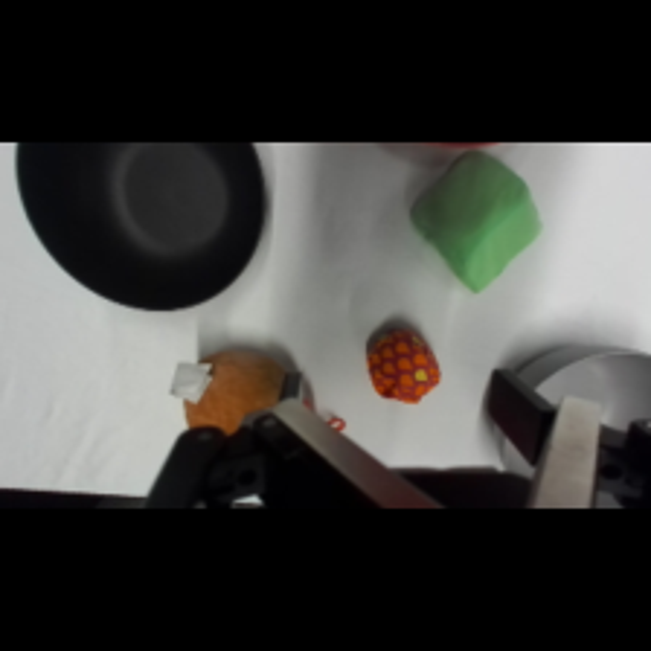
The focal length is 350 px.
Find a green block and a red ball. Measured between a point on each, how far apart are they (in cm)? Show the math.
Green block: at (478, 219), depth ≈ 28.3 cm
Red ball: at (402, 364), depth ≈ 31.0 cm
Difference across the image ≈ 13.2 cm
Depth difference = 31.0 - 28.3 = 2.7 cm
Straight-line distance = sqrt(difference across the image^2 + depth difference^2) = sqrt(13.2^2 + 2.7^2) = 13.5 cm
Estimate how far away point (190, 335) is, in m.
0.353
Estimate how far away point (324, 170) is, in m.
0.309
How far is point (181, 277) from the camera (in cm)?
31.4
